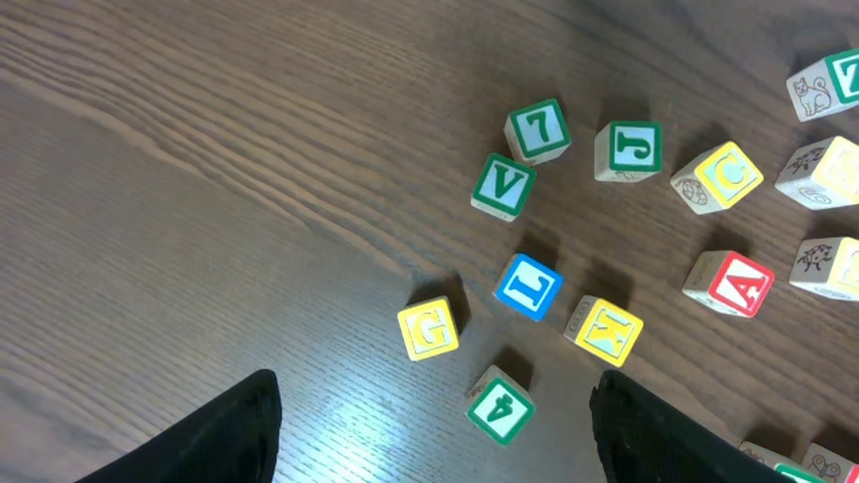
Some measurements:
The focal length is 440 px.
In the image, the sideways direction away from the green-lettered cube at x=502, y=188 for the gripper is left.
The side of the image the green-lettered cube at x=502, y=188 must move toward to reach the block at x=720, y=176 is the right.
The side of the image the block at x=720, y=176 must move toward to reach the yellow-faced cube at x=427, y=326 is the left.
